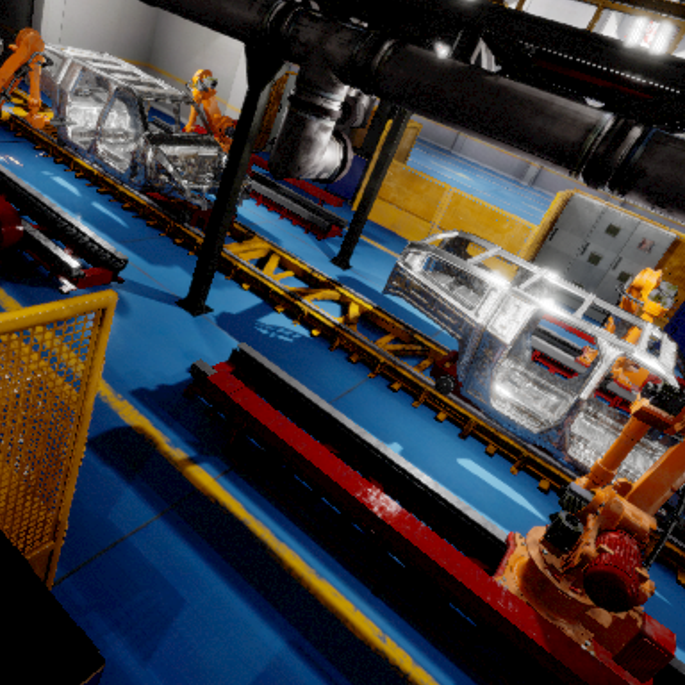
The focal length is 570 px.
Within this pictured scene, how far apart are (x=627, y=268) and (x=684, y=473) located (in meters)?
9.03

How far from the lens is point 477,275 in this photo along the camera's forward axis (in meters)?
6.60

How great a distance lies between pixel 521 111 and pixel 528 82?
64 centimetres

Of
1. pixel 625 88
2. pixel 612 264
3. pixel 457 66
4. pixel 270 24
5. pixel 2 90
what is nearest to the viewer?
pixel 457 66

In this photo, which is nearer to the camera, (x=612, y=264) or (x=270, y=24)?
(x=270, y=24)

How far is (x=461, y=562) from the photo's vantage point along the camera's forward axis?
14.7ft

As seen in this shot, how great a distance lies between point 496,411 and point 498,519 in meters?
1.21

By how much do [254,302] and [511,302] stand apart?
3.41m

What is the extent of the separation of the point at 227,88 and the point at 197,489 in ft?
42.2

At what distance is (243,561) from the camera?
4.41 metres

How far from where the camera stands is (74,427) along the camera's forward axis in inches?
113

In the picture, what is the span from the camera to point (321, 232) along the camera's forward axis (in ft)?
37.0

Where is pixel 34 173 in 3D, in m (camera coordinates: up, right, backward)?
(2.86, -5.21, -8.85)

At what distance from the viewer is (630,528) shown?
4.51m

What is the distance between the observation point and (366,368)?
7641 millimetres

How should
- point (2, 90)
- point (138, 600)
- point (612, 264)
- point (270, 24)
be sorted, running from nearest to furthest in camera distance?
point (138, 600) < point (270, 24) < point (2, 90) < point (612, 264)

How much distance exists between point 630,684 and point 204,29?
15.8m

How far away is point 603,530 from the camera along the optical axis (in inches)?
178

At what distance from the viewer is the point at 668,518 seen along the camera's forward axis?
189 inches

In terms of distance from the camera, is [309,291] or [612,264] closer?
[309,291]

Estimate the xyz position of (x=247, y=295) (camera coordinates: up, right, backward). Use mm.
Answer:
(702, -1414, -8086)

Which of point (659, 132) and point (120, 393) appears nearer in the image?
point (659, 132)

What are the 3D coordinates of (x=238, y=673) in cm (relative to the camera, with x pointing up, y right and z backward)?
(-208, -69, -371)
